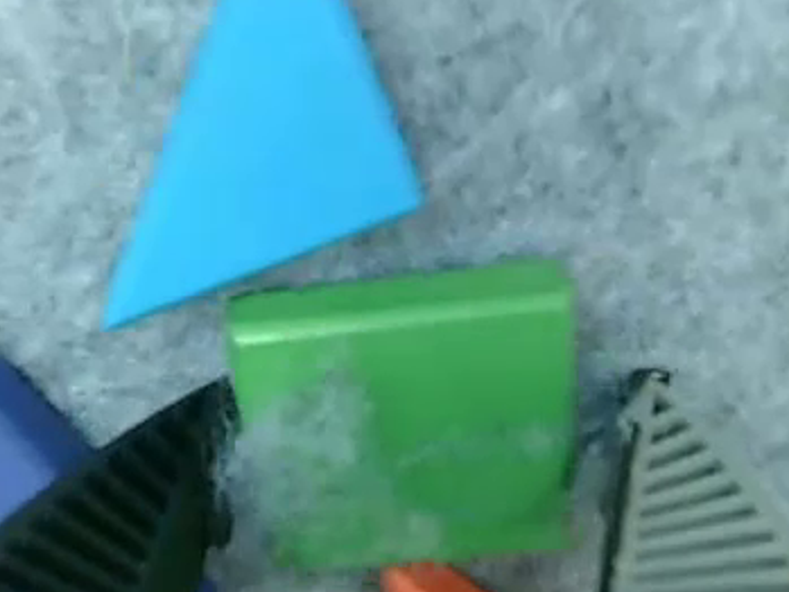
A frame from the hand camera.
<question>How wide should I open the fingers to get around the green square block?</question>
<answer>My estimate is 3.3 cm.</answer>
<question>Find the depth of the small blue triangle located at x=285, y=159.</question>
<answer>Estimated at 9.1 cm.</answer>
